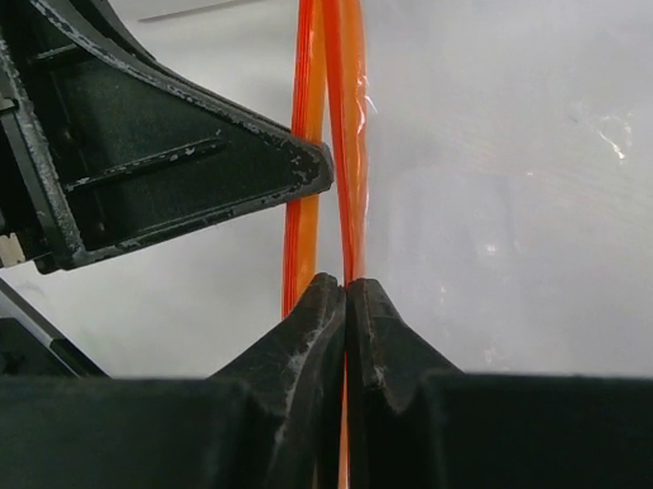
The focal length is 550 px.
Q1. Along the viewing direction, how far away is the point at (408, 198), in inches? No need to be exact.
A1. 13 in.

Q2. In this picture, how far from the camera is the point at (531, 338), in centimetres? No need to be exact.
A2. 29 cm.

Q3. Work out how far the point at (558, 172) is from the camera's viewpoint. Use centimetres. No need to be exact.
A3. 29 cm.

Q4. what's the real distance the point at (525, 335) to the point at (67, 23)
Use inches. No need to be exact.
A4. 10 in.

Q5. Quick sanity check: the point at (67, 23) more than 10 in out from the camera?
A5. No.

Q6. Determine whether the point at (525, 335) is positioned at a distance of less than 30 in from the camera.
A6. Yes.

